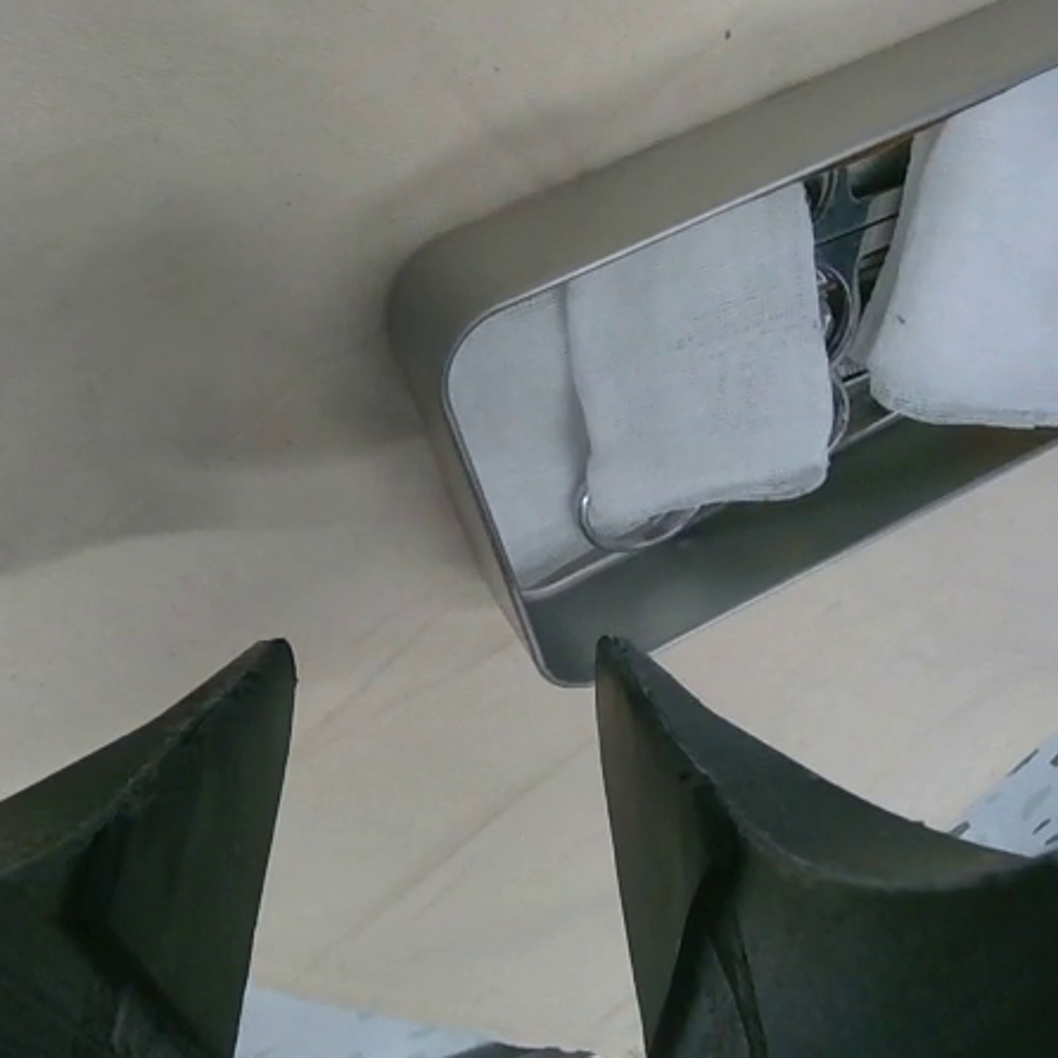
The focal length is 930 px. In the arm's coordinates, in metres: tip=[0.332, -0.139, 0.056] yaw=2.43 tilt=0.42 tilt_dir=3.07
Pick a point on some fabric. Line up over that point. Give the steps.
Fabric: at (980, 328)
Where the gripper would land: (380, 509)
Error right in the picture ≈ 0.114 m
Error up in the picture ≈ 0.033 m
Picture right, in the arm's axes = (cos(yaw), sin(yaw)) = (cos(2.43), sin(2.43)) = (-0.757, 0.653)
Picture up, in the arm's axes = (-sin(yaw), cos(yaw)) = (-0.653, -0.757)
Move = error right × picture right + error up × picture up = 0.114 × (-0.757, 0.653) + 0.033 × (-0.653, -0.757) = (-0.108, 0.049) m
Target = tip + move = (0.332, -0.139) + (-0.108, 0.049) = (0.224, -0.090) m
Length of the move = √((-0.108)² + 0.049²) = 0.119 m
Lined up before moving (within 0.02 m)? 0.119 ≥ 0.02, so no
